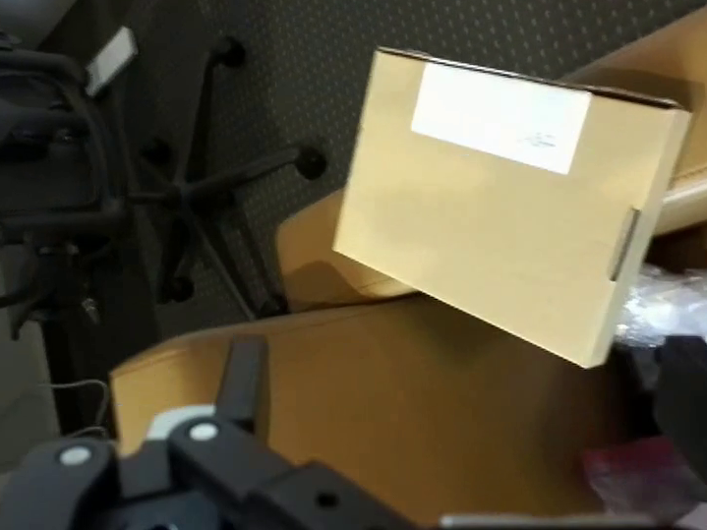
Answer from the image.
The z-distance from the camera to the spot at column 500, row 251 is 486 millimetres.
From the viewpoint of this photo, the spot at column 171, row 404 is 545 millimetres away.
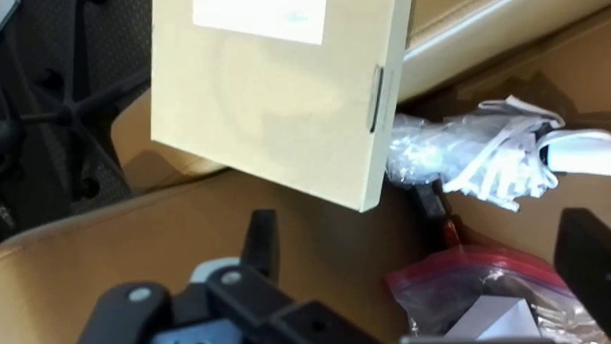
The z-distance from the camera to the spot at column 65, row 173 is 1819 millimetres.
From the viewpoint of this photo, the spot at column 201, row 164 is 493 millimetres away.
